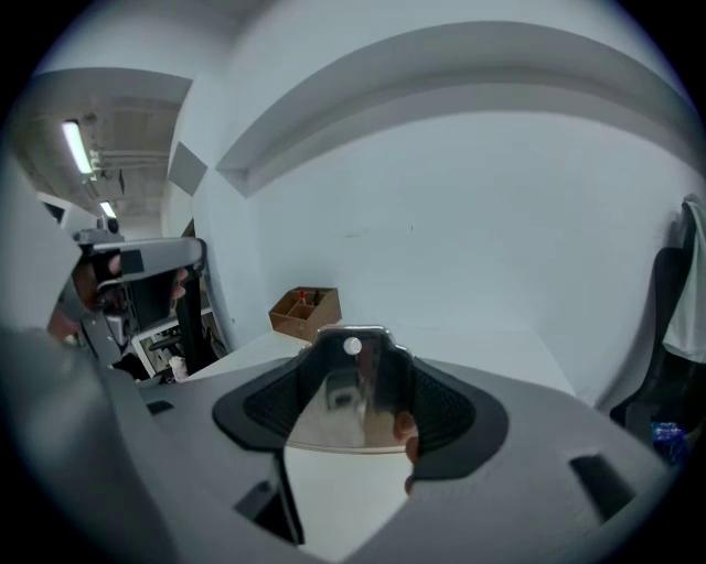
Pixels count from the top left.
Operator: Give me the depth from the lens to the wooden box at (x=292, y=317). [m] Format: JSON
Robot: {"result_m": 0.469}
